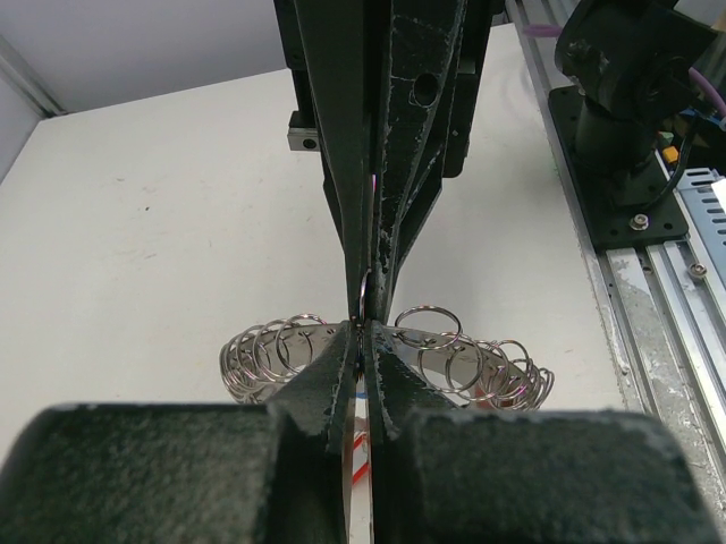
Q1. How far away from the viewer does the spot at column 566, row 125 sit? Tell me briefly.
A1. Maybe 0.425 meters.

Q2. Estimate the real-world distance between the spot at column 110, row 346 and the spot at column 304, row 64. Tell me briefly.
A2. About 0.366 meters apart.

Q3. How far does the camera sit from the spot at column 31, row 262? Tell me briefly.
A3. I'd say 0.499 meters.

